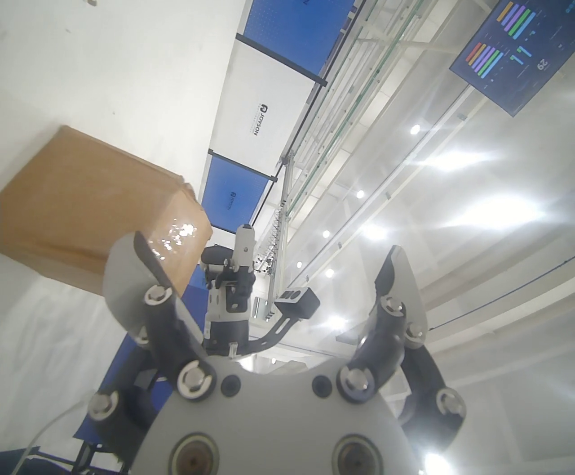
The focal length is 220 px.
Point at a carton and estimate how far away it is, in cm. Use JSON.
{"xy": [90, 211], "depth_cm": 11.6}
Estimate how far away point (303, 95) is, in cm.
262.3
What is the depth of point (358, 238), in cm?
558.1
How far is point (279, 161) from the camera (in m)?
3.296
